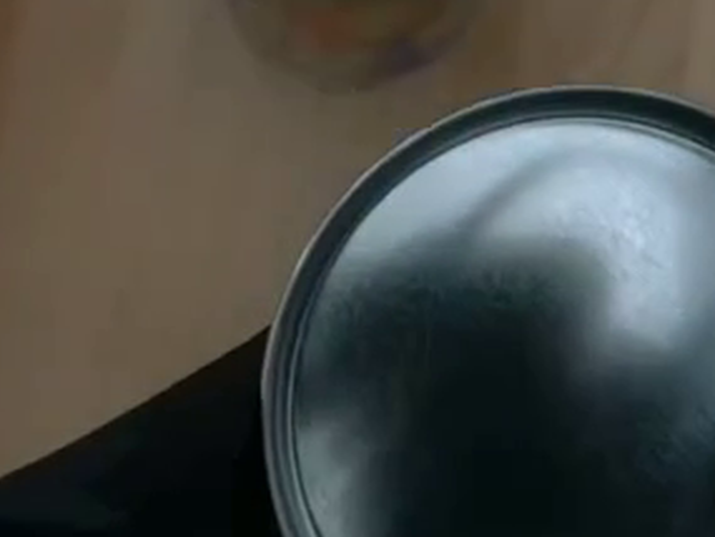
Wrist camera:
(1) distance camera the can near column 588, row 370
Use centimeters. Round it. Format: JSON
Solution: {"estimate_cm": 8}
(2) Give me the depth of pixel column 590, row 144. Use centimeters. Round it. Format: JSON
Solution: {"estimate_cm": 9}
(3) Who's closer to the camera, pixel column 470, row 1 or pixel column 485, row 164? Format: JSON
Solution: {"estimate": "pixel column 485, row 164"}
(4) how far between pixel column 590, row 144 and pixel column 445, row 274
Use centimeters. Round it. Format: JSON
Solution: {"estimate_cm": 2}
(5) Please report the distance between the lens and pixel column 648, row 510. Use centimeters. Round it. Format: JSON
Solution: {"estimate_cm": 8}
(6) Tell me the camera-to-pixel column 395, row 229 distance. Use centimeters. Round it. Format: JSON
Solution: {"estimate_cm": 9}
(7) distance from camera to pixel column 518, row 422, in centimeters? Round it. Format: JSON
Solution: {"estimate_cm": 8}
